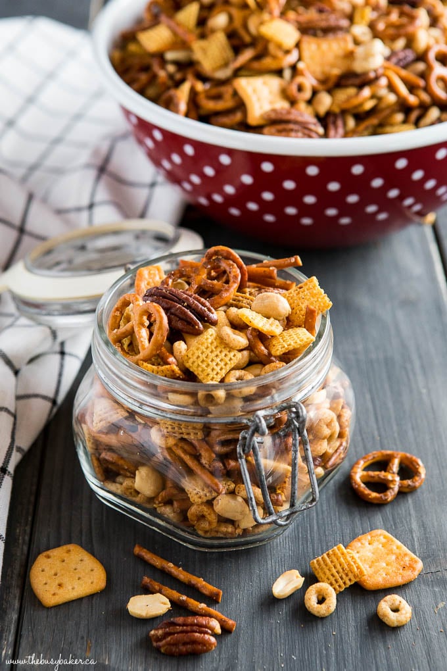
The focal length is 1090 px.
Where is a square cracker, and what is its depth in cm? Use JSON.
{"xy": [384, 560], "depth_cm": 44.1}
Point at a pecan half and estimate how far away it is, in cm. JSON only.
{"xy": [182, 308], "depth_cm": 42.4}
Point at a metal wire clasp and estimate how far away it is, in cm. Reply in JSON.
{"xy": [253, 447], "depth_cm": 40.6}
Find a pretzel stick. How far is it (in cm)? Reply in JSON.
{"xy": [187, 602], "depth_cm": 42.7}
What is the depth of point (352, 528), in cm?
45.8
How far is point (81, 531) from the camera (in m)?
0.46
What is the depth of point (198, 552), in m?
0.45
